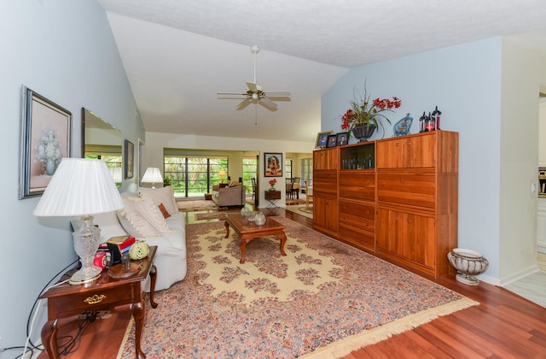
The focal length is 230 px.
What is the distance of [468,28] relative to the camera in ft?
7.90

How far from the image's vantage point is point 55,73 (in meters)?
1.79

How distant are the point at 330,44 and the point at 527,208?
10.5ft

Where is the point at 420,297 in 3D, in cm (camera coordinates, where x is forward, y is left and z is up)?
(222, -144, -115)

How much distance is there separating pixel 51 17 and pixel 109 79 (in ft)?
5.18

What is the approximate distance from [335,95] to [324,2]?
2.67 m

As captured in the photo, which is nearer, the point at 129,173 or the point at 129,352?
the point at 129,352

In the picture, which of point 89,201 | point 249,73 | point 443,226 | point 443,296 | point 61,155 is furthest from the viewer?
point 249,73

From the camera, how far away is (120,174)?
379 centimetres

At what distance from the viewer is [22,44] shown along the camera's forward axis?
1418 millimetres

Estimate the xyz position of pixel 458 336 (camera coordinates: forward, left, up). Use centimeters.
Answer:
(171, -140, -118)

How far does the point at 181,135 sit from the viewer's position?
7344mm

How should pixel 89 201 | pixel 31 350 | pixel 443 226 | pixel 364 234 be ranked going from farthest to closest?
pixel 364 234 → pixel 443 226 → pixel 31 350 → pixel 89 201

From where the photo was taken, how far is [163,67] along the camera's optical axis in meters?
4.05

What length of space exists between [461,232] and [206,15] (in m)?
4.03

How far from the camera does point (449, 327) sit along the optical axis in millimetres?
1802

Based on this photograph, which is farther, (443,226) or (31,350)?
(443,226)

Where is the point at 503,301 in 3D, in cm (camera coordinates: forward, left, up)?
(219, -222, -117)

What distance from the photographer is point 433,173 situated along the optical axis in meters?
2.64

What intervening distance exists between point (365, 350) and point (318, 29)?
325 centimetres

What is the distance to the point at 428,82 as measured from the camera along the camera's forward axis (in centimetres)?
311

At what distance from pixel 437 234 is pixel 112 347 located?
3.27 meters
